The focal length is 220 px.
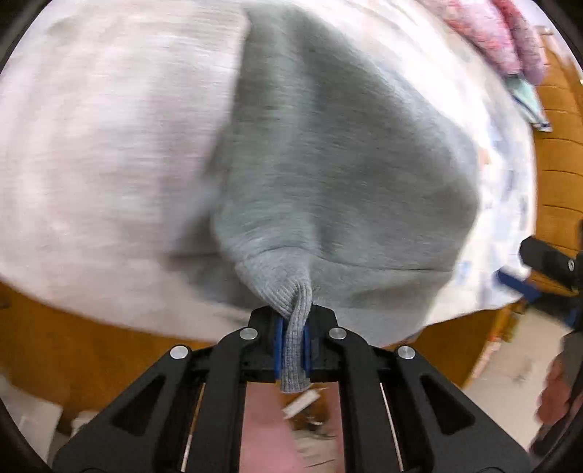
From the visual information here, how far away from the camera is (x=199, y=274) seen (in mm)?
166

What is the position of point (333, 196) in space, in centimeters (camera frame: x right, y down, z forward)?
(3.0, -2.7, 15.5)

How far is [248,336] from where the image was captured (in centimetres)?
7.7

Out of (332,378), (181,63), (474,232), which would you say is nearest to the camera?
(332,378)

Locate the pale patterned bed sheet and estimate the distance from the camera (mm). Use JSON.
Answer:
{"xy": [109, 145], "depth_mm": 127}

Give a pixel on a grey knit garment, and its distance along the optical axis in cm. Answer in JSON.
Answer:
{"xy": [338, 156], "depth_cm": 15.0}

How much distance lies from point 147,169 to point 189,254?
0.076 m

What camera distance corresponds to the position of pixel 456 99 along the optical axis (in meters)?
0.249

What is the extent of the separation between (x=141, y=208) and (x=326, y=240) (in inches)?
5.63

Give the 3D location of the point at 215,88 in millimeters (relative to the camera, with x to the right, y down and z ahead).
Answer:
(-61, -118, 145)

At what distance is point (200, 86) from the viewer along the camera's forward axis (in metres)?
0.142

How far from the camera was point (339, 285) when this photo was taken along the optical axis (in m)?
0.162

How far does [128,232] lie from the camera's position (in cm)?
14.3

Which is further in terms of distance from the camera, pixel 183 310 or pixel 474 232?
pixel 474 232

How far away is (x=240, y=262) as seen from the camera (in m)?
0.123

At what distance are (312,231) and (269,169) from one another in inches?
1.99

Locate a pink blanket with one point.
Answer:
[488,32]

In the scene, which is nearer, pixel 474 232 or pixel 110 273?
pixel 110 273

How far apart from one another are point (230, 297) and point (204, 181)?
0.092 metres

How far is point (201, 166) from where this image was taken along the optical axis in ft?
0.509
